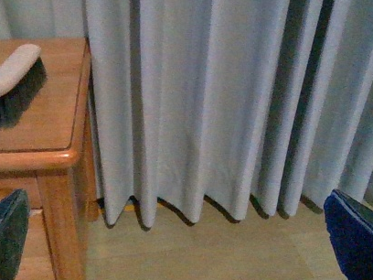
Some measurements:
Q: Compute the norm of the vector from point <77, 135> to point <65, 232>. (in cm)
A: ~13.8 cm.
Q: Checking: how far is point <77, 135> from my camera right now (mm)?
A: ~432 mm.
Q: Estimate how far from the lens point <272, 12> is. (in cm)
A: ~70.4 cm.
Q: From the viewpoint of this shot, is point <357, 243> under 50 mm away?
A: No.
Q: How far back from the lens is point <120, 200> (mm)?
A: ~940 mm.
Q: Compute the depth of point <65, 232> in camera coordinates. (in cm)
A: ~47.6 cm.
